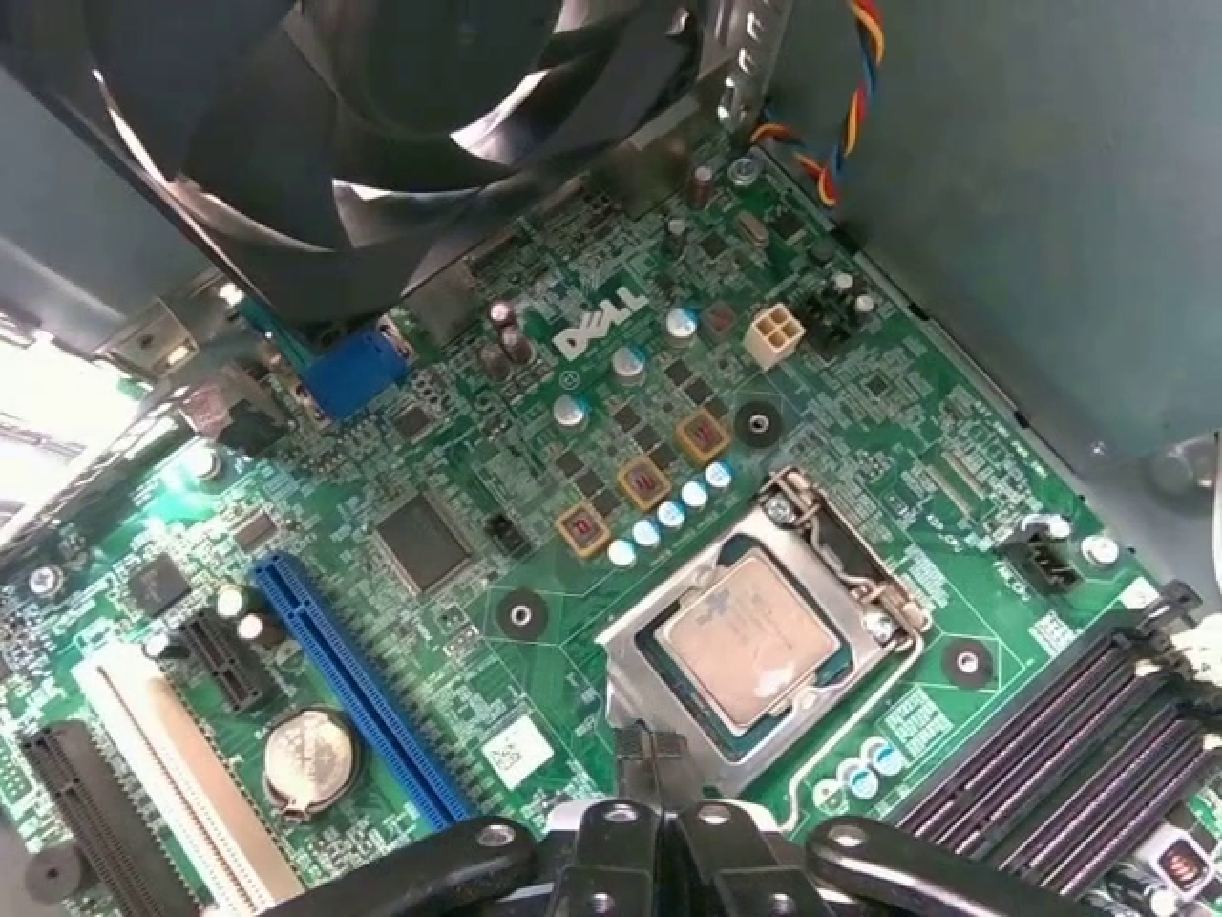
Give the position of the cpu in the camera frame (x right, y down, z forward), in centimetres.
Answer: (3.3, 3.8, 16.7)
Locate the big black fan in 3D relative to the camera. Output x, y, z in centimetres, where the axes are x right, y down, z forward.
Answer: (-2.4, -5.0, 10.5)
Using a camera-centered coordinate system with x right, y down, z forward, where is the coin battery, in centimetres?
Answer: (-6.6, 6.3, 16.2)
